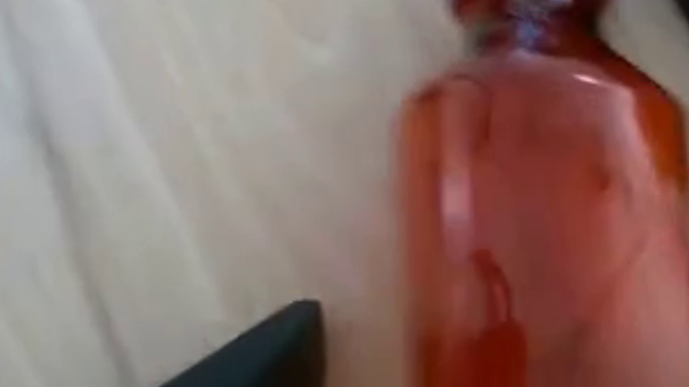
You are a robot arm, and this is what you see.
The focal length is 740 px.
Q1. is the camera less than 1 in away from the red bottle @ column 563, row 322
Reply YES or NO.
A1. NO

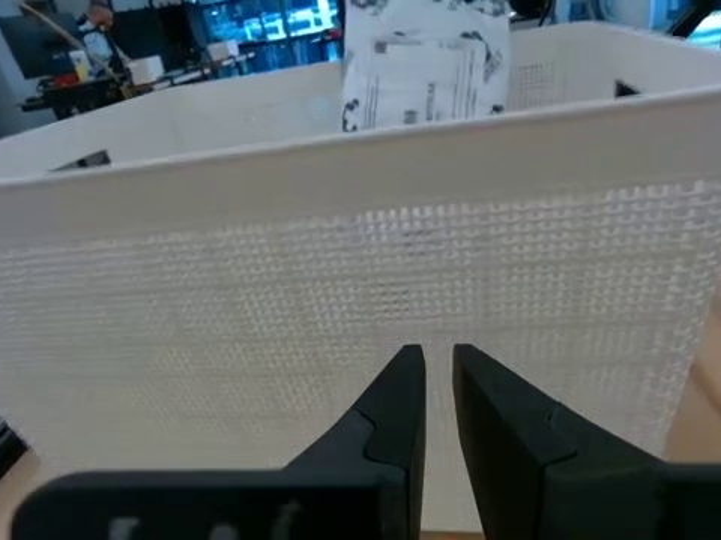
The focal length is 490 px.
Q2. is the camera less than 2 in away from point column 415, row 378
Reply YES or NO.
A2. NO

